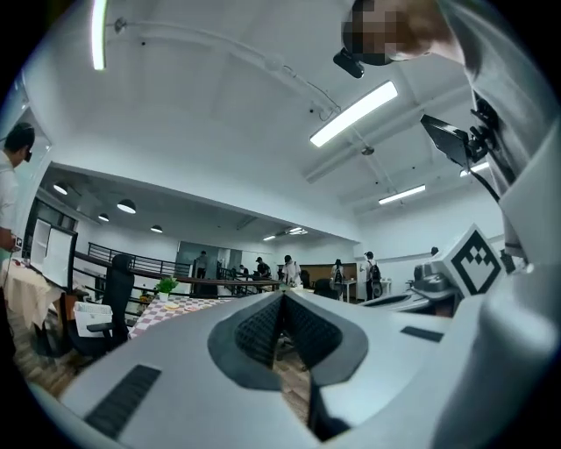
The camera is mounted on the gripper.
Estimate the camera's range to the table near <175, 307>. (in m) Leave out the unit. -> 0.882
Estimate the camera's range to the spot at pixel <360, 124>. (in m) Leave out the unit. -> 1.867
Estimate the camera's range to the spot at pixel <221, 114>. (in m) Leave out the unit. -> 1.966
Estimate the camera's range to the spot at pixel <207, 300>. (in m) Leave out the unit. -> 1.388
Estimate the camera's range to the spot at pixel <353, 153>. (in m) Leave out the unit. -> 2.332
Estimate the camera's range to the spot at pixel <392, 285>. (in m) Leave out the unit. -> 3.196
